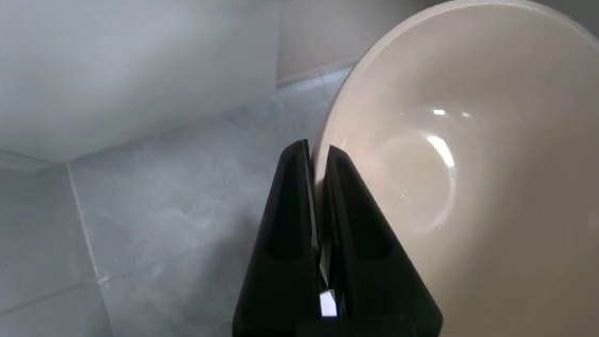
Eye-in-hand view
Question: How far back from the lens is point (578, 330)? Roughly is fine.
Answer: approximately 13 cm

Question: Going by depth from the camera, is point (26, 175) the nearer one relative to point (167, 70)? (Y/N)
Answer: N

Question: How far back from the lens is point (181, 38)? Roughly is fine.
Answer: approximately 35 cm

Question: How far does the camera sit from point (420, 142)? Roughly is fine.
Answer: approximately 17 cm

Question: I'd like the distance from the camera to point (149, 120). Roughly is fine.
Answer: approximately 54 cm

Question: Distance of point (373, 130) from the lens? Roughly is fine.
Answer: approximately 16 cm

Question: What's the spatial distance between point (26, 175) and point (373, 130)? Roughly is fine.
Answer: approximately 61 cm

